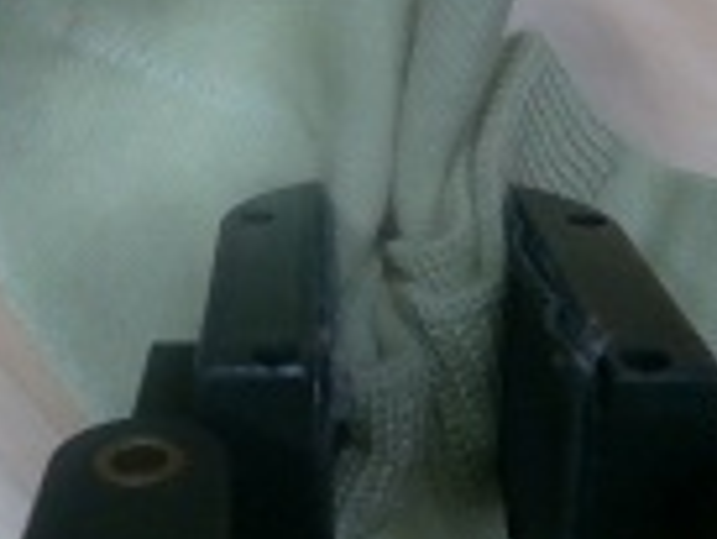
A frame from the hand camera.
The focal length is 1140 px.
Q: how far away is the spot at [128, 149] from the camera in this shot
A: Approx. 11.9 cm.
Q: how far away is the pale green sock @ [238, 2] from the camera in this shot
A: Approx. 11.6 cm.
Q: how far away is the spot at [13, 18] from the camera in this shot
A: Approx. 11.2 cm.
Q: how far away is the spot at [206, 18] from the camera in this shot
A: Approx. 11.7 cm.
Q: how far away is the spot at [515, 117] from the camera in this shot
A: Approx. 11.8 cm.
